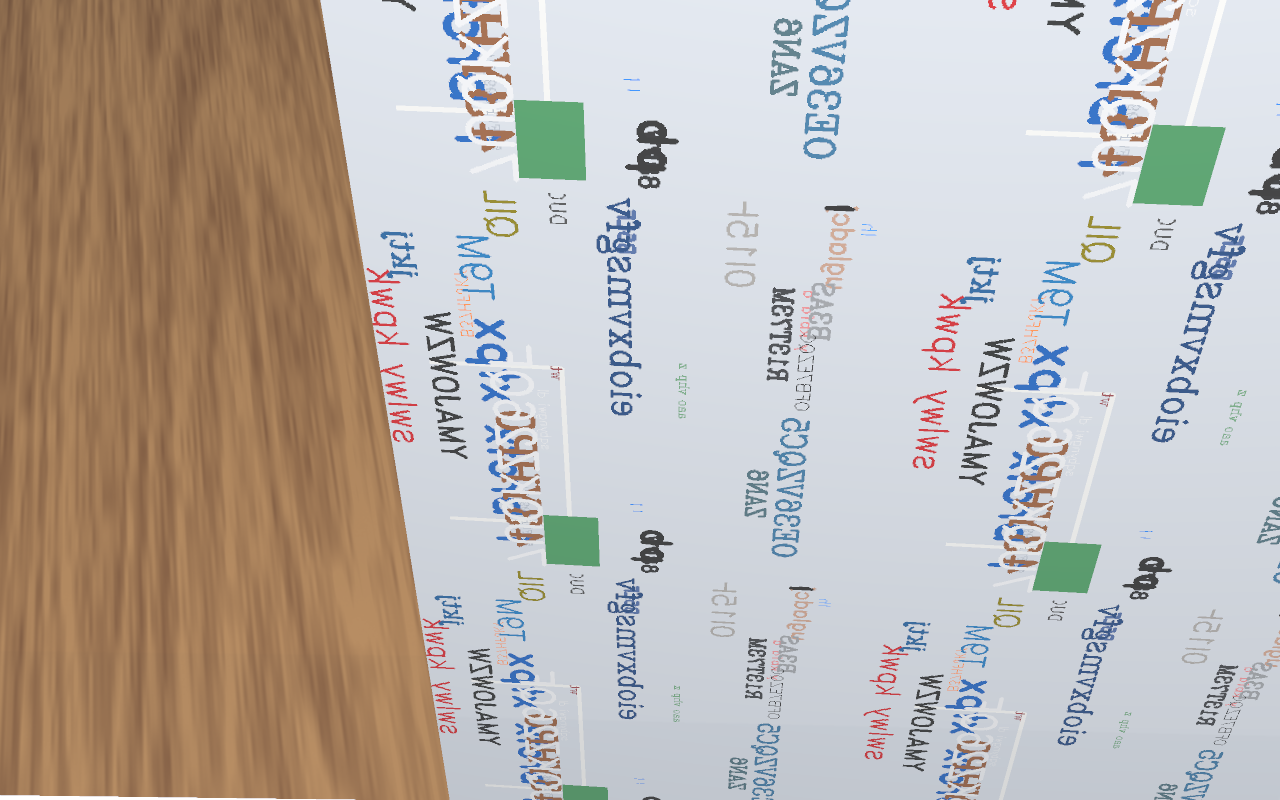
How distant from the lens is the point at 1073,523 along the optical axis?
0.923 ft

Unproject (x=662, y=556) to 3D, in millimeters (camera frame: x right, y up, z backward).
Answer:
(4, -28, -296)

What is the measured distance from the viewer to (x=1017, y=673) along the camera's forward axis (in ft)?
1.02

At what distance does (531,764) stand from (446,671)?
0.115 ft

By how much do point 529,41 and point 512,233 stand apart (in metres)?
0.03

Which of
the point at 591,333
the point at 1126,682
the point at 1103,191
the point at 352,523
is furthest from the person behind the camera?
the point at 352,523

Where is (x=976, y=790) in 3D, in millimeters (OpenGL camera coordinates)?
(70, -81, -341)

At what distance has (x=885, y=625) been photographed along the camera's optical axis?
1.000 ft

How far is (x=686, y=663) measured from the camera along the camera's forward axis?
1.042 feet

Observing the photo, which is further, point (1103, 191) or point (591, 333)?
point (591, 333)

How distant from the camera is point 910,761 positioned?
336 millimetres

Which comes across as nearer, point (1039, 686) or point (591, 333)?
point (591, 333)

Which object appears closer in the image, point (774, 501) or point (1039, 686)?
point (774, 501)

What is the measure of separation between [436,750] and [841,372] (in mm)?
229

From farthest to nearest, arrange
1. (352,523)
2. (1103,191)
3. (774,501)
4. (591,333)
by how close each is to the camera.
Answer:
(352,523) > (774,501) > (591,333) > (1103,191)

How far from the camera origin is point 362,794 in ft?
1.44

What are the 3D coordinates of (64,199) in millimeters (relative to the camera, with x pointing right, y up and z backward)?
(-216, 75, -619)

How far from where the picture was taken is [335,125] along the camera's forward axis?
2.138 ft

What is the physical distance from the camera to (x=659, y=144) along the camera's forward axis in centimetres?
23.2

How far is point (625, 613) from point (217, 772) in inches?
7.25

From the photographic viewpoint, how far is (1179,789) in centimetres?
33.6

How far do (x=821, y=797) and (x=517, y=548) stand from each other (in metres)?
0.10

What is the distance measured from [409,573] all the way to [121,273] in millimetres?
180
